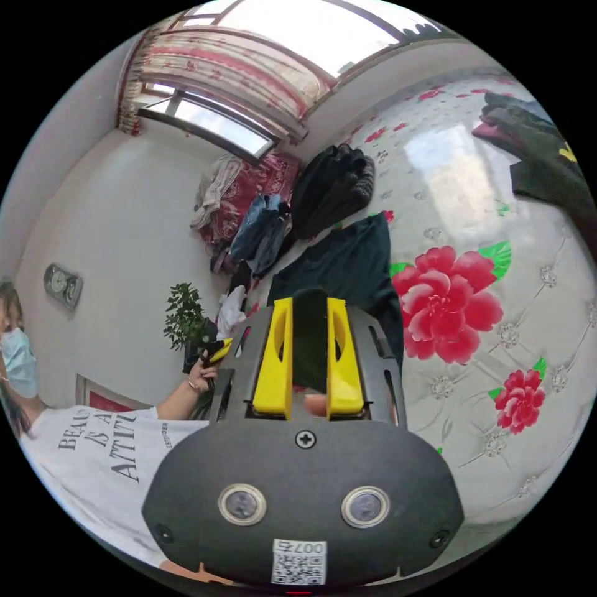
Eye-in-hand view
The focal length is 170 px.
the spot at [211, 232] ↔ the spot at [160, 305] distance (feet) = 3
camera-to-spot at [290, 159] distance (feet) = 5
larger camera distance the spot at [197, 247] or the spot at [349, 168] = spot at [197, 247]
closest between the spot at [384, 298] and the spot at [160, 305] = spot at [384, 298]
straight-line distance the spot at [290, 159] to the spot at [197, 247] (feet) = 5
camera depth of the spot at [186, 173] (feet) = 5
